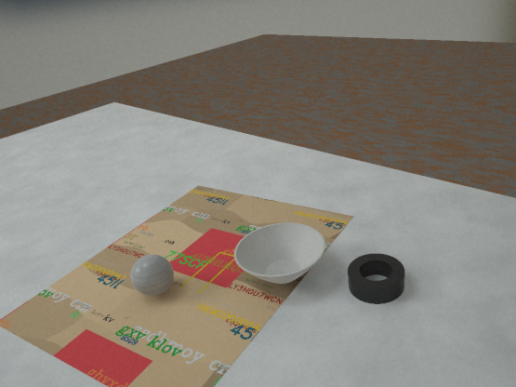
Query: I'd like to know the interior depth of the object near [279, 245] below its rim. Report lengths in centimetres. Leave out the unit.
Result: 3.0
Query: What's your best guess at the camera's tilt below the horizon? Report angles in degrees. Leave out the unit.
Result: 27
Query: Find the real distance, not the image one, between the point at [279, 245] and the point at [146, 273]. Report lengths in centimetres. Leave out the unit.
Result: 14.2
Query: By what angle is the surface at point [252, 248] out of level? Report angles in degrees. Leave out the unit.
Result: 50
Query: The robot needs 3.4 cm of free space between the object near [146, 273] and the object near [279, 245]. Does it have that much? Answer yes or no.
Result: yes
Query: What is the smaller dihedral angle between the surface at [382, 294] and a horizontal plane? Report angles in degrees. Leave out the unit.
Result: 90
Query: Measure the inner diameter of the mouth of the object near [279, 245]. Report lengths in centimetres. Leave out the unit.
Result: 9.0
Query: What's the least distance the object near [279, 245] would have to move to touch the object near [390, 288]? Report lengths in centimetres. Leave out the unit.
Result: 2.9
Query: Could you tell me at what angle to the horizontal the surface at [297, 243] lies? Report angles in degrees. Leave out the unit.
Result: 48
